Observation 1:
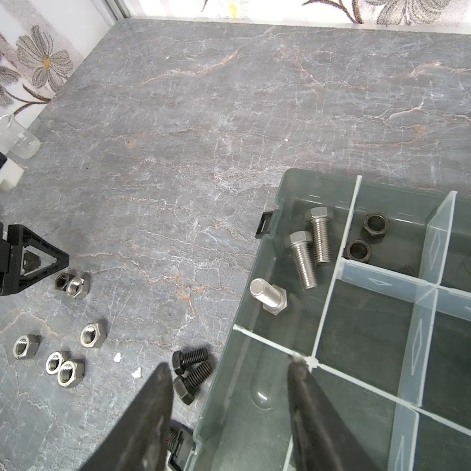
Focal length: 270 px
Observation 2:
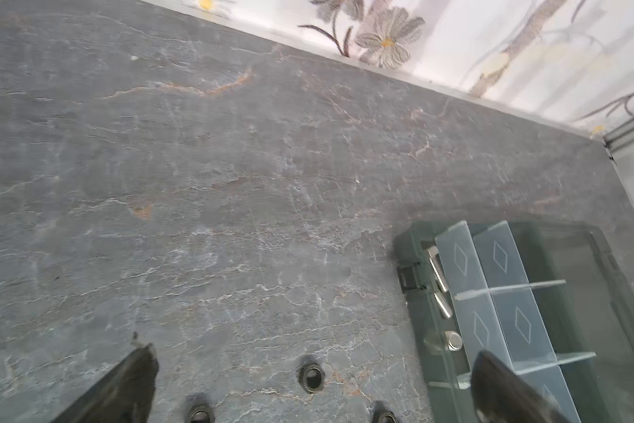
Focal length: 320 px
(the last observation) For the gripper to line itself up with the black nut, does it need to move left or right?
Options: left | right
left
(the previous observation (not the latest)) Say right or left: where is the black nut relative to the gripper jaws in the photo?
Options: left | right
right
